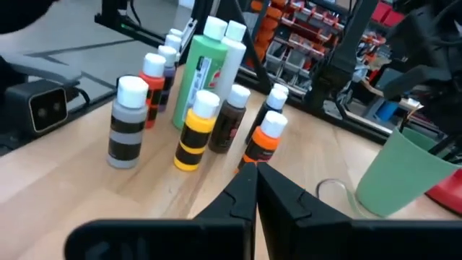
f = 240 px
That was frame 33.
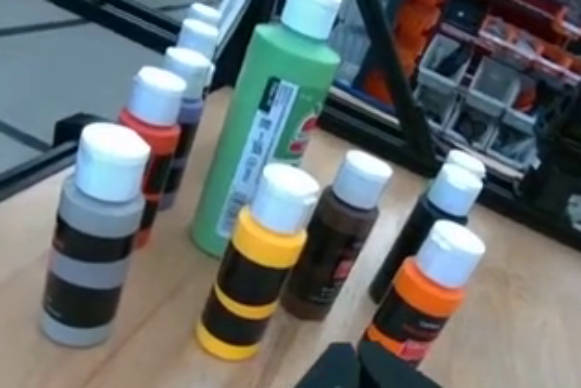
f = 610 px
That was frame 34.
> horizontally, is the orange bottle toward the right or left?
right
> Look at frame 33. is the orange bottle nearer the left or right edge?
left
